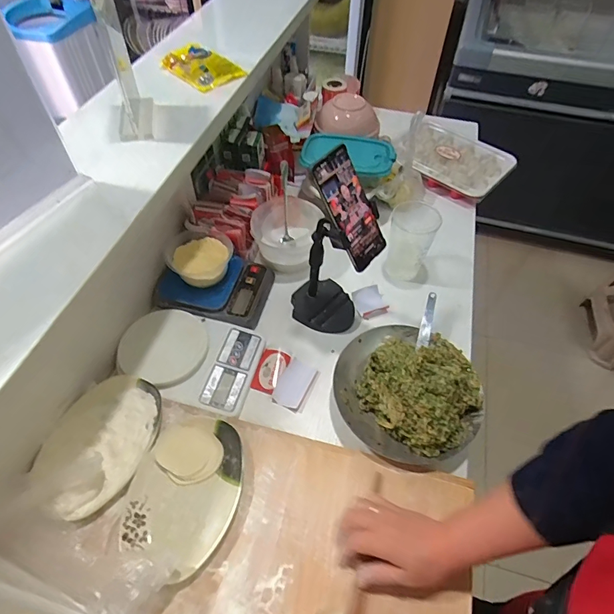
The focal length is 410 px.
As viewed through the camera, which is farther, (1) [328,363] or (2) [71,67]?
(2) [71,67]

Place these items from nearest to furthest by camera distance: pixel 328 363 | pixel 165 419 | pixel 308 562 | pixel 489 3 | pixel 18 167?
1. pixel 18 167
2. pixel 308 562
3. pixel 165 419
4. pixel 328 363
5. pixel 489 3

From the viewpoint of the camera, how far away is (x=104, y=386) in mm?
619

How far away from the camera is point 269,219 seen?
83.1cm

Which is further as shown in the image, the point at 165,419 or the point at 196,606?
the point at 165,419

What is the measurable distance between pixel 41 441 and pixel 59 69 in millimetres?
1957

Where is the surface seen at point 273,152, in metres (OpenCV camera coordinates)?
(-0.076, -0.350, 0.925)

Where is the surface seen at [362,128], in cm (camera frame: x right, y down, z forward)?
(12.9, -41.6, 95.5)

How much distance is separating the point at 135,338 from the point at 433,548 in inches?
20.46

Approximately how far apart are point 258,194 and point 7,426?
1.872 ft

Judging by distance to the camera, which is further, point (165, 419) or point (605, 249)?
point (605, 249)

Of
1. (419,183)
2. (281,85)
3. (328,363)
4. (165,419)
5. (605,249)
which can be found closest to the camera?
(165,419)

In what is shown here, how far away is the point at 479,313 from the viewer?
5.800 feet

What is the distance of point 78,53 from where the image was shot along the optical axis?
181.7 centimetres

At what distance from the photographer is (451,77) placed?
62.09 inches

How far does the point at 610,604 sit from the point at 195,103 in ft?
2.465

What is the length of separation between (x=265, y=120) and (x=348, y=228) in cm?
59.8

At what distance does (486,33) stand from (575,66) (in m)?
0.360

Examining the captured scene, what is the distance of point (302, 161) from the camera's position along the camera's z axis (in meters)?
0.852

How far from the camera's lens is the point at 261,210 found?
0.819 meters

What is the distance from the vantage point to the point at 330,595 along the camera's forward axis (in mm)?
477

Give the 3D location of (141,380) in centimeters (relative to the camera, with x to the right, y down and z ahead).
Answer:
(-25.2, 11.3, 62.3)

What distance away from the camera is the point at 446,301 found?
0.775 m
